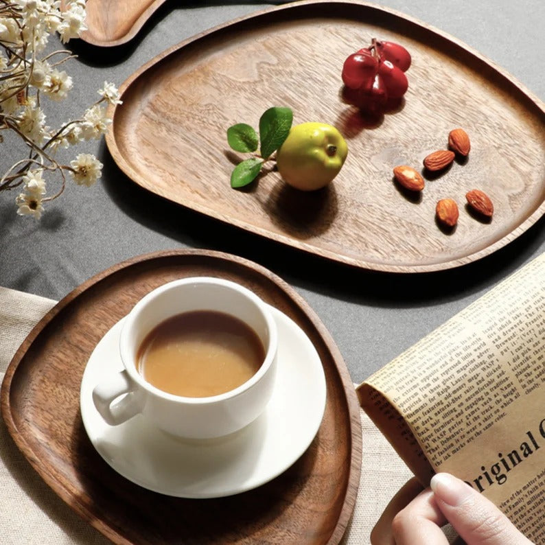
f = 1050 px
How far into the scene is the white ceramic coffee cup at column 182, row 408, counting from the camera in inches? A rough figure will do. Don't use digits.
twenty-two inches
What's the camera's distance to the yellow-green fruit at column 311, row 156 in inches? A rough figure will do. Don't use digits.
thirty inches
what depth is the white ceramic saucer at column 218, row 453 at
I need it in inches. A rough figure will do. Don't use digits.
twenty-three inches
distance from camera to the leafy sprig at column 254, row 141 in inches? A rough figure will do. Don't use digits.
thirty-one inches
Please give distance of point column 513, row 451 from point column 241, row 194. I need it in inches. A rough figure will do. Don't use digits.
twelve inches
Is point column 7, row 259 more than 10 inches from where the picture was taken?
yes
Give an estimate of the distance between the white ceramic coffee cup at column 182, row 408 and point column 7, row 259. I need it in inches. A rough figure will do. Don't use digits.
nine inches
Find the distance between point column 277, row 182 and the camera. I need it in inches. A rough figure will do. Don't use digits.
thirty-one inches
